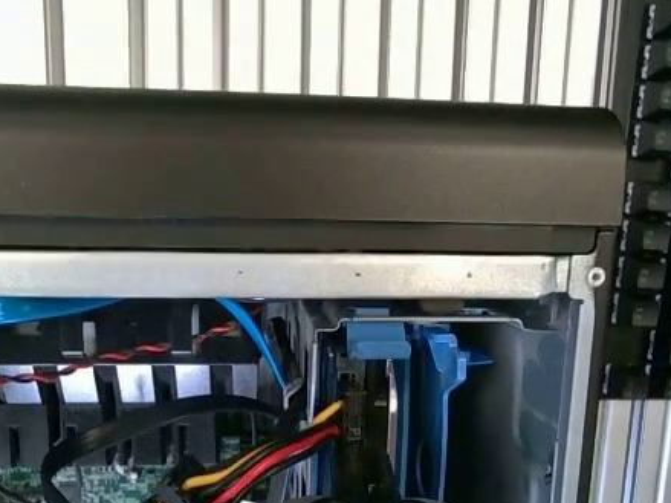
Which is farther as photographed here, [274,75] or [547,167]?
[274,75]

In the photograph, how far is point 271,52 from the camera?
30.9 cm

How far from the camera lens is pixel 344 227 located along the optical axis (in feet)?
0.474

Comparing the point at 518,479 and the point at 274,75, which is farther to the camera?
the point at 274,75

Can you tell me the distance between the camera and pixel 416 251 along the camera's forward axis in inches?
5.86

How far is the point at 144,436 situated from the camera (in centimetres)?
21.7

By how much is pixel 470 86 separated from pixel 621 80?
3.03 inches

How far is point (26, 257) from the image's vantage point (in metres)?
0.135

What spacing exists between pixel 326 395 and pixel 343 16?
0.696 feet

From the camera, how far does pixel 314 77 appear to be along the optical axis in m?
0.313

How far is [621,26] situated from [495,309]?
0.733ft

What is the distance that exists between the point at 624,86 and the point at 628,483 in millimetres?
230

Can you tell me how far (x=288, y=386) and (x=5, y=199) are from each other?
0.106 m

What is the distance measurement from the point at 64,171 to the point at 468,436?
0.171m

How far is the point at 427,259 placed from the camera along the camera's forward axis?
148mm

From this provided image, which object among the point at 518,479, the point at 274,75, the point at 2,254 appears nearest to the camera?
the point at 2,254

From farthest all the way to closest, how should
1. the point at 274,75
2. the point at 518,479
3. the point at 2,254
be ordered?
1. the point at 274,75
2. the point at 518,479
3. the point at 2,254

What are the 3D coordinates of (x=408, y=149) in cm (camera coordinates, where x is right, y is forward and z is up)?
(1.7, 14.5, 2.4)

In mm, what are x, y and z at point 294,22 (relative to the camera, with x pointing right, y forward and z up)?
(-21, 310, 114)

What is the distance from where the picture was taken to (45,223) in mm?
135

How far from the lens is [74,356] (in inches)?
7.88

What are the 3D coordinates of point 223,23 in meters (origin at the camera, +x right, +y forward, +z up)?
(-0.056, 0.305, 0.113)

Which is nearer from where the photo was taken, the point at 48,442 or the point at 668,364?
the point at 48,442
